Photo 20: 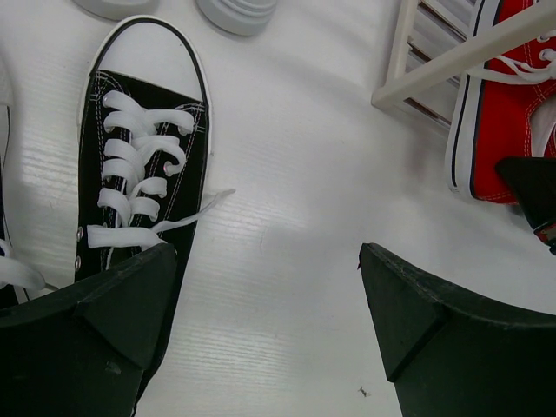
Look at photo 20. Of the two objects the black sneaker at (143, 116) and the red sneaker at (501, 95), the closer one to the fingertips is the black sneaker.
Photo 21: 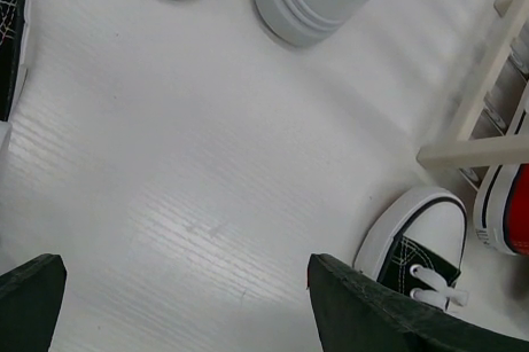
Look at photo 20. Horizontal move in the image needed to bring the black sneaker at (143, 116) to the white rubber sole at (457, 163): right.
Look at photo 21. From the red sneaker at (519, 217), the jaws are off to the left as seen in the photo.
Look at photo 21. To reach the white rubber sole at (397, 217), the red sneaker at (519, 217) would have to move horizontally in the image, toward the left.
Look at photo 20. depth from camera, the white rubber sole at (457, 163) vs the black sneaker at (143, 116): farther
